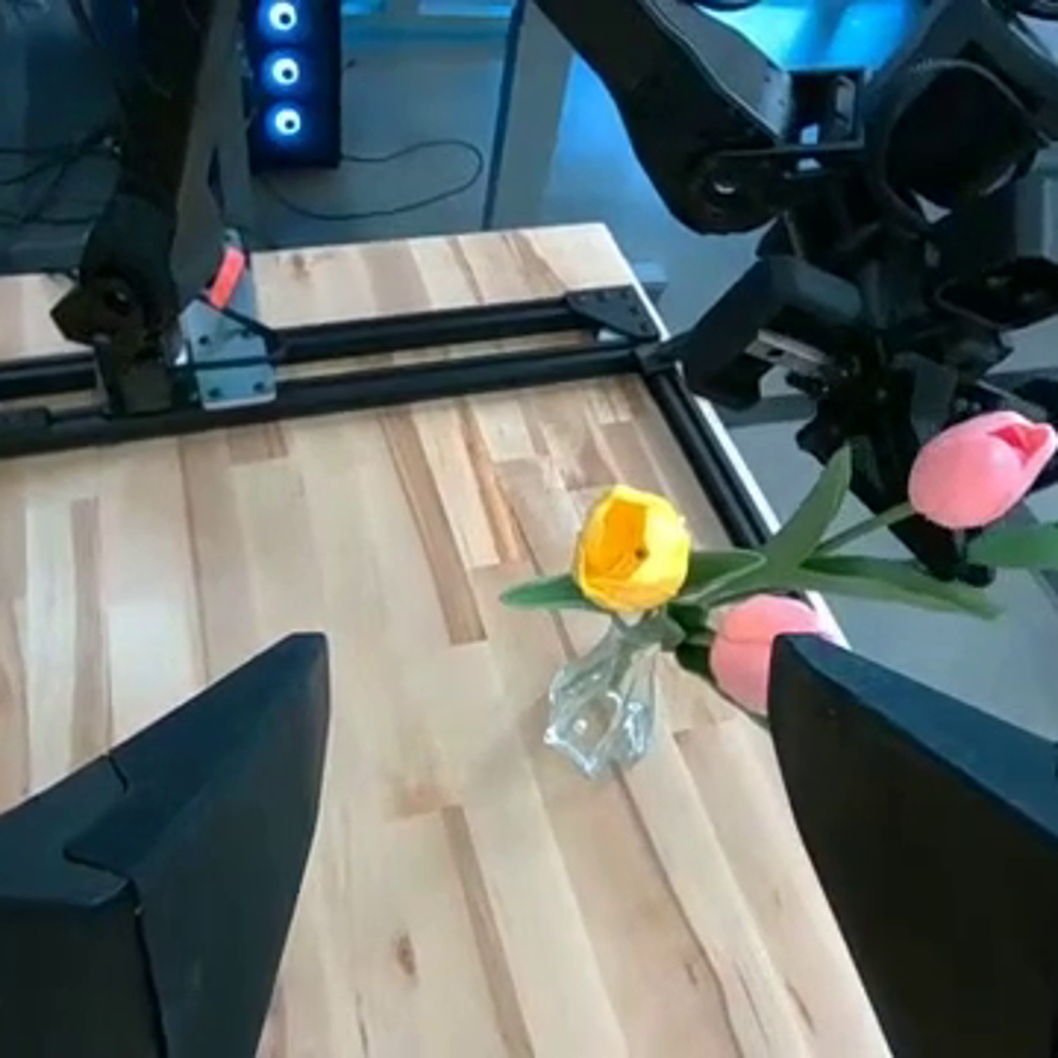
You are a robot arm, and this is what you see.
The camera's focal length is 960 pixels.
Q1. Checking: how far is the yellow tulip seen at 636,539 from my camera right now? Reply in plain English.
A1. 261mm.

Q2. How far should the jaws open to grab the yellow tulip seen at 636,539? Reply in plain English.
A2. I'd put it at 31mm.

Q3. Compute the norm of the vector from the yellow tulip seen at 636,539 to the green leaf seen at 1027,545. Reply in plain English.
A3. Around 151mm.

